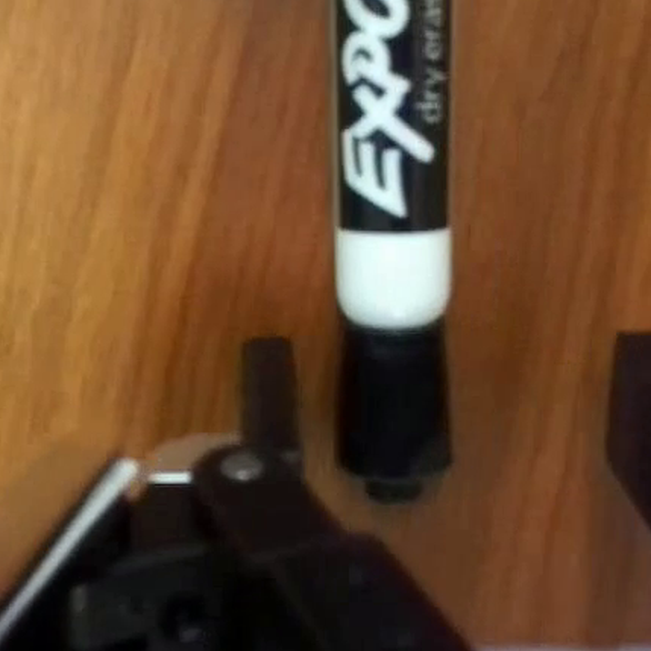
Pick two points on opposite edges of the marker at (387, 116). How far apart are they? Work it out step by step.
Actual size ≈ 1.5 cm
Endpoints: (334, 116), (449, 116)
Apparent size = 449 − 334 = 115 px
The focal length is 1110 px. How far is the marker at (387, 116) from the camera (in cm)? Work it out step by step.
Depth = focal length × actual size ÷ apparent size = 1110 × 1.5 ÷ 115 = 14.5 cm
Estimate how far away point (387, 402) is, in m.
0.158
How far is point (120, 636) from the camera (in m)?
0.113
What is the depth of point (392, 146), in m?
0.147
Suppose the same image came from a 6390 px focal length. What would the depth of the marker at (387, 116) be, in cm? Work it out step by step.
Depth = focal length × actual size ÷ apparent size = 6390 × 1.5 ÷ 115 = 83.3 cm
